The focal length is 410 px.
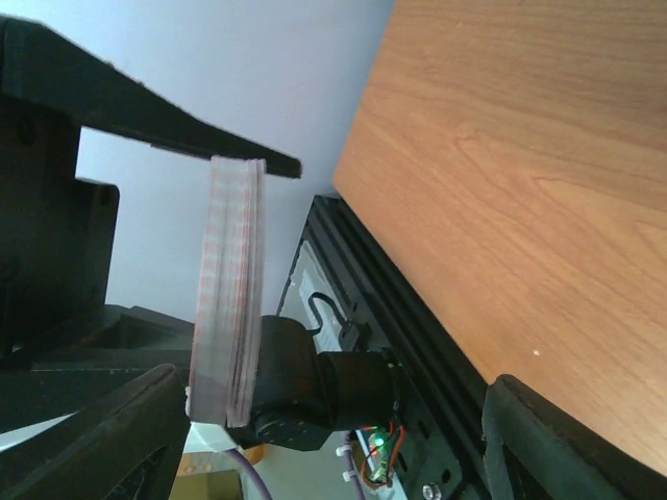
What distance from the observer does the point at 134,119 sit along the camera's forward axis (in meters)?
0.110

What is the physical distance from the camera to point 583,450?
0.198 ft

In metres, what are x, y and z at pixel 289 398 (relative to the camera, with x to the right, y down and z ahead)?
(-0.029, 0.097, 0.266)

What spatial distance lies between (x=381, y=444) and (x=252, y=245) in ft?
1.021

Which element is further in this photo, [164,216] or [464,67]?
[164,216]

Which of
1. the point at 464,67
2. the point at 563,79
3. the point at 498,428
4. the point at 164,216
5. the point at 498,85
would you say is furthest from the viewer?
the point at 164,216

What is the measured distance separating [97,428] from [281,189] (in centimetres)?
50.6

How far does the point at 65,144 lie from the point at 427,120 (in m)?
0.289

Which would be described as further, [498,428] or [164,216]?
[164,216]

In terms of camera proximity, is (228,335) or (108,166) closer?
(228,335)

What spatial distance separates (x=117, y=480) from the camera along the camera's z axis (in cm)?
6.9

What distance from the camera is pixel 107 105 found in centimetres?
10.8

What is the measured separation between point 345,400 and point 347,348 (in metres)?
0.106

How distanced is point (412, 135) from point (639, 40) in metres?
0.189

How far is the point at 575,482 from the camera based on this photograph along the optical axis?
0.197 feet

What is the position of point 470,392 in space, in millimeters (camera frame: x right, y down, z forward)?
(95, 99, 282)

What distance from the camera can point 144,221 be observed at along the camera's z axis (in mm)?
517

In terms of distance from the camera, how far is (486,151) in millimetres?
285

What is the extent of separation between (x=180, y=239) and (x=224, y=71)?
0.732ft

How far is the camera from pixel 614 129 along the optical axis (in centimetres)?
20.6

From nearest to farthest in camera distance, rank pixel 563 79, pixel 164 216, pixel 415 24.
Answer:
pixel 563 79 < pixel 415 24 < pixel 164 216

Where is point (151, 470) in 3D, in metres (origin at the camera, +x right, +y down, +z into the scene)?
(-0.036, 0.044, 0.080)

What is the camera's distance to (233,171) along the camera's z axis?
0.291 feet
